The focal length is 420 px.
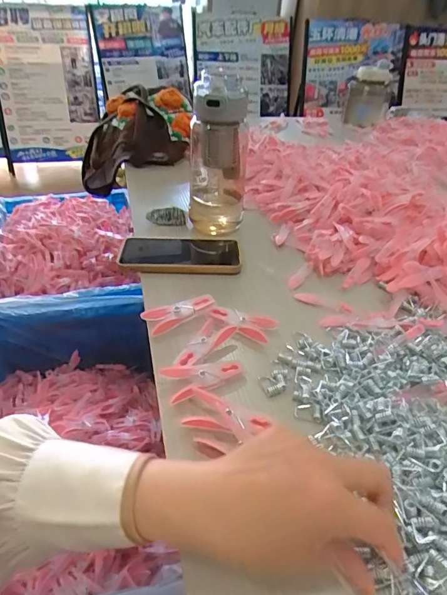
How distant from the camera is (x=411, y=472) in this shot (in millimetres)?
304

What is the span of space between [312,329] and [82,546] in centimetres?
29.7

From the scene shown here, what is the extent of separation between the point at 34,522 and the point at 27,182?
9.006 ft

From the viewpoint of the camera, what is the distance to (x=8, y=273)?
3.691ft

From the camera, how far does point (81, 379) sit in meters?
0.975

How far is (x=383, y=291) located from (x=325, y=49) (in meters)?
2.218

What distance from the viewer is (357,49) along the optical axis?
2.268m

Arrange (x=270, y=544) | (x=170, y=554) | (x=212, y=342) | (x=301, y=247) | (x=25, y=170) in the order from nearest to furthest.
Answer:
1. (x=270, y=544)
2. (x=212, y=342)
3. (x=301, y=247)
4. (x=170, y=554)
5. (x=25, y=170)

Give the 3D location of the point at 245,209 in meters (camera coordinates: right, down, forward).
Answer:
(0.036, -0.142, 0.676)

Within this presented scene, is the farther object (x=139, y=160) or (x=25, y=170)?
(x=25, y=170)

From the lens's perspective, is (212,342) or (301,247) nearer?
(212,342)

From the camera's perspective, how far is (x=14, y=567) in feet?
0.889

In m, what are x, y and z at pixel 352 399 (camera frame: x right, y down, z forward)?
(0.111, 0.087, 0.361)

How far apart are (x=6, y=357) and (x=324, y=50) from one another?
2210mm

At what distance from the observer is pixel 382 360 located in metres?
0.396

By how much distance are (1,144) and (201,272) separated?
2.487 metres

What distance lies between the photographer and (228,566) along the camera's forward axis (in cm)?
24.6

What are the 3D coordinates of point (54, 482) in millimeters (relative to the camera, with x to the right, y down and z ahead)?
(-105, 115, 261)

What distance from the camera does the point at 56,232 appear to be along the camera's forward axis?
118.3 centimetres

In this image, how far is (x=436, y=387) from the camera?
1.221ft

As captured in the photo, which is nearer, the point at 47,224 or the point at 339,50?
the point at 47,224

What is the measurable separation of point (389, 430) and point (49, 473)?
0.832 feet

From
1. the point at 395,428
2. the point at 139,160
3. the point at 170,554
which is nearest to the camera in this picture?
the point at 395,428
